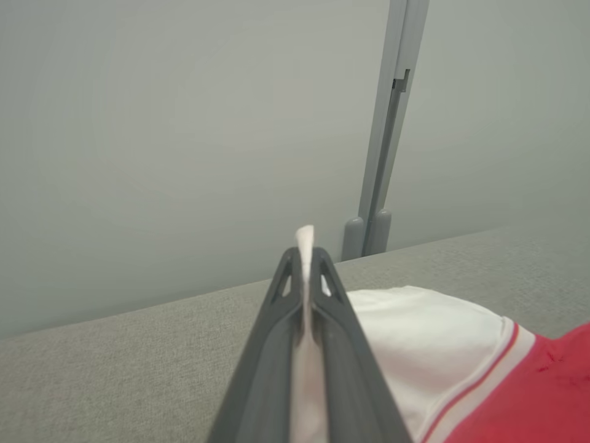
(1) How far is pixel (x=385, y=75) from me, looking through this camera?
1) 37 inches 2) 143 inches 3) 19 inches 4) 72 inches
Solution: 3)
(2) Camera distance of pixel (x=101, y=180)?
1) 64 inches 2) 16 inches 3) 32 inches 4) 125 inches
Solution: 2)
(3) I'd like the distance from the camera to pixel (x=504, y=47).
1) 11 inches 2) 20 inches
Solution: 2)
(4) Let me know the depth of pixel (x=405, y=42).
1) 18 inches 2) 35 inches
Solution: 1)
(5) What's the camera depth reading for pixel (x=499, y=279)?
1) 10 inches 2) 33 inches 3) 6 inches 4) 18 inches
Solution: 1)
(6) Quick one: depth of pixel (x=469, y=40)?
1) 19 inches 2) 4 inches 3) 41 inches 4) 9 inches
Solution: 1)
